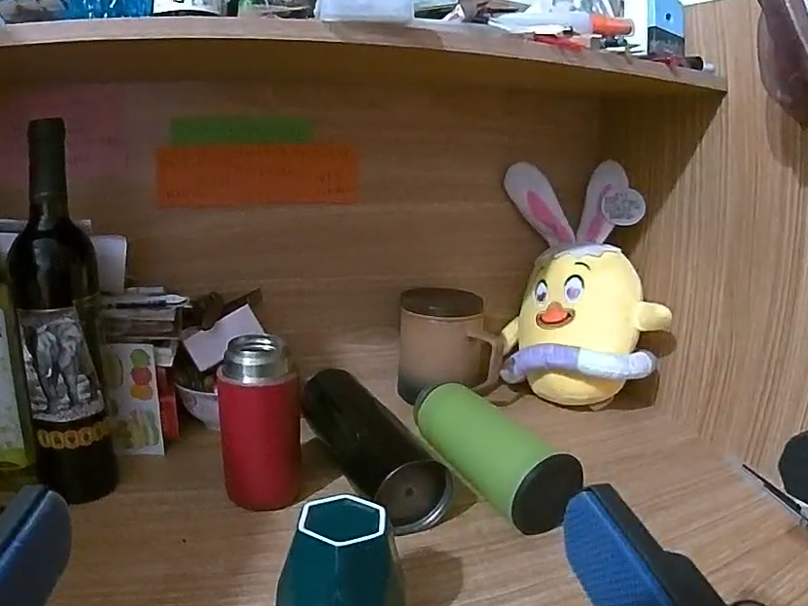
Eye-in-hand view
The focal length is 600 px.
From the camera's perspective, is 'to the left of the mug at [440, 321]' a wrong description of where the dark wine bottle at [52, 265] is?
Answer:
No.
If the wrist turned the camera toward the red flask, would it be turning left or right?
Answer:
Left.
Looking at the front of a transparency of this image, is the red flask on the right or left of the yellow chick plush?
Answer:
Left.
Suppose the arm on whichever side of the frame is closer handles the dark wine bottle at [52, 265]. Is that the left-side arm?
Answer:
Yes.
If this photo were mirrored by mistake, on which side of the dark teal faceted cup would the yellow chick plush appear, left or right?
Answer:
Left.
